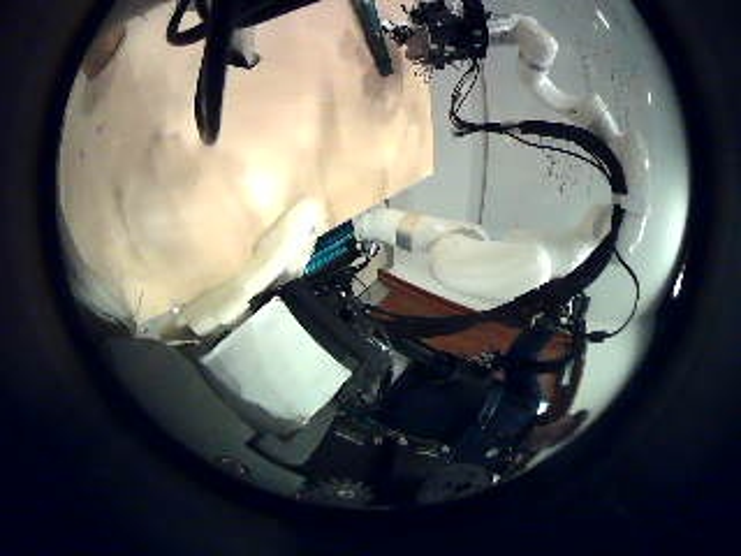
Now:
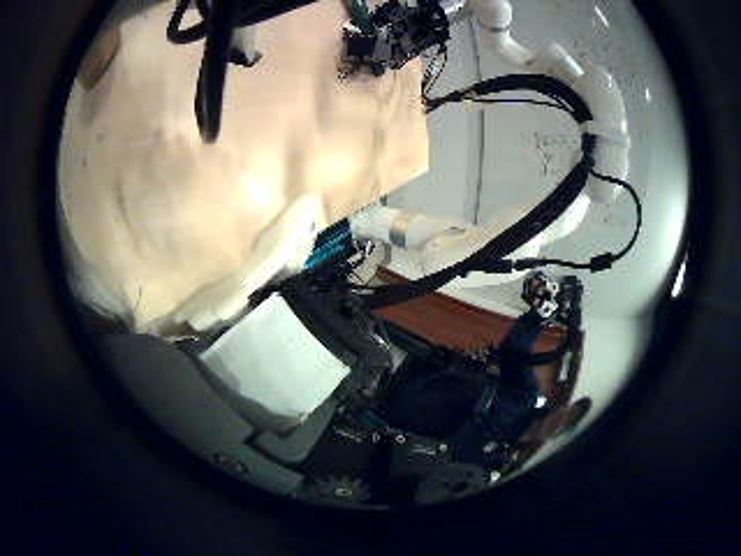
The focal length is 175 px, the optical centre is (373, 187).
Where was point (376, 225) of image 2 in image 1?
[380, 228]
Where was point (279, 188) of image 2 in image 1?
[279, 191]
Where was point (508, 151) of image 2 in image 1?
[513, 154]
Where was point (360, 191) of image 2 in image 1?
[364, 194]
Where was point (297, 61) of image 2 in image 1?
[301, 60]
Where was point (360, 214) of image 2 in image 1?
[363, 216]
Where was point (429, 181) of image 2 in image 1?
[433, 181]
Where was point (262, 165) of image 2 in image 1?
[264, 167]
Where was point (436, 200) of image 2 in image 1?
[440, 203]
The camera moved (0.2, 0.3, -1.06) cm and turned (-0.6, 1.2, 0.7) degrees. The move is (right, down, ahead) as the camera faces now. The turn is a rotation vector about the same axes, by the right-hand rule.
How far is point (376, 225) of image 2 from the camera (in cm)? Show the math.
Match in image 1: (380, 228)
Lens distortion: small
With the camera's turn undone = (380, 228) rotated by (0.6, -1.2, -0.7) degrees = (377, 226)
Shift in x = 377 - 376 = 1 px, too small to triangulate
Depth by eye: about 44.3 cm
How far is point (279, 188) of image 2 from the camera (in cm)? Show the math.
Match in image 1: (279, 191)
Lens distortion: too large to triangulate
Depth by eye: about 28.3 cm
